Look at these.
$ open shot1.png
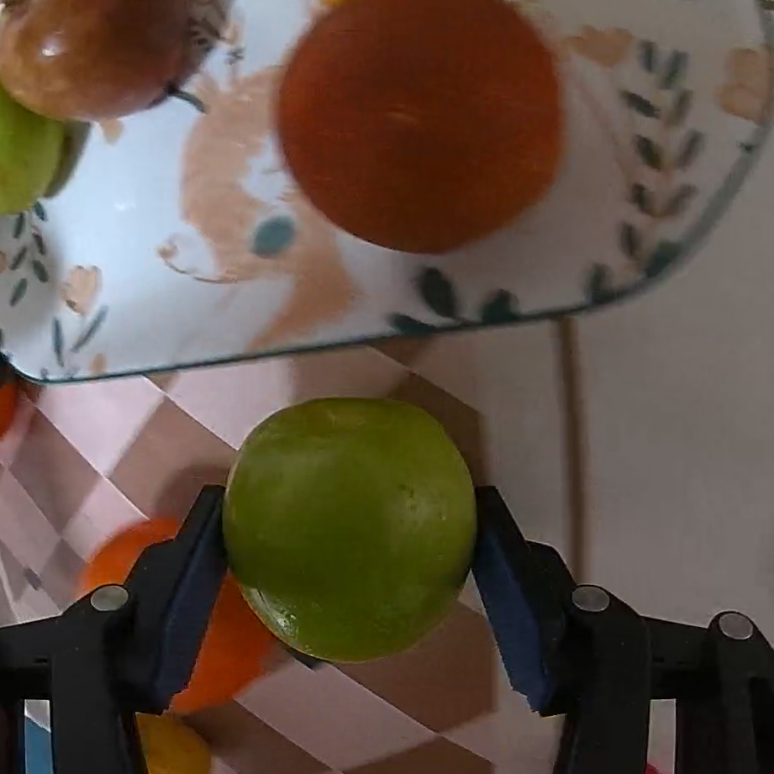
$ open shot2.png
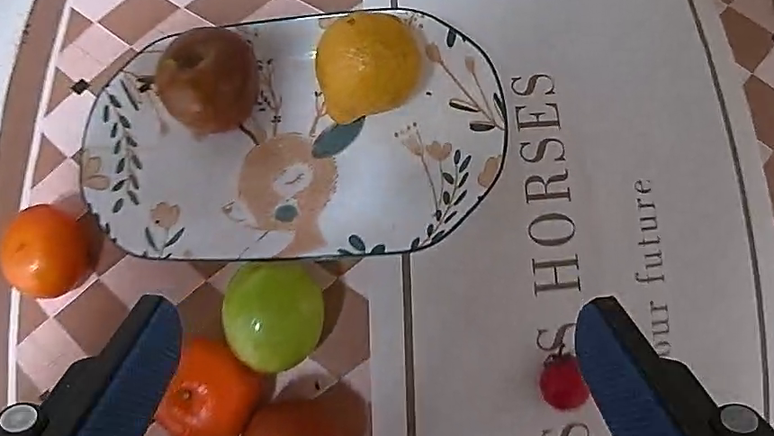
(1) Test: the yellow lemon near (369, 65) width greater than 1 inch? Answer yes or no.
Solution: yes
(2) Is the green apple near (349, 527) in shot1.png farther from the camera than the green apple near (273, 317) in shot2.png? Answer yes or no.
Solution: no
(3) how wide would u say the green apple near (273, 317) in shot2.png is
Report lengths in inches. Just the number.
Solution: 2.2
